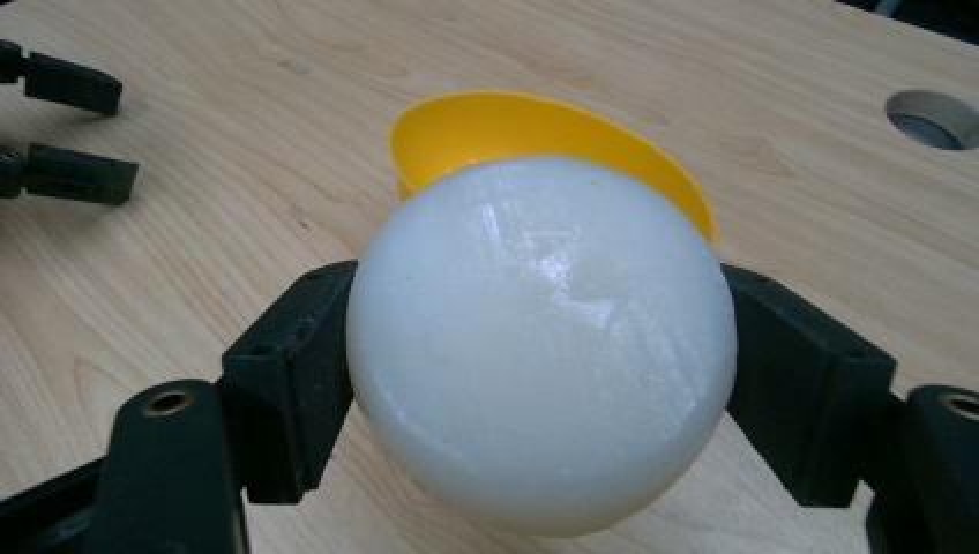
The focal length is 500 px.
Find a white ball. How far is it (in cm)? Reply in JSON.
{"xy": [541, 340], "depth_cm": 7.3}
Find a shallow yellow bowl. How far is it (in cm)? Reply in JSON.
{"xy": [460, 130], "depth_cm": 21.2}
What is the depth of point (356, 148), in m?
0.27
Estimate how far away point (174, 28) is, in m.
0.34
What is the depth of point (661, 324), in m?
0.07
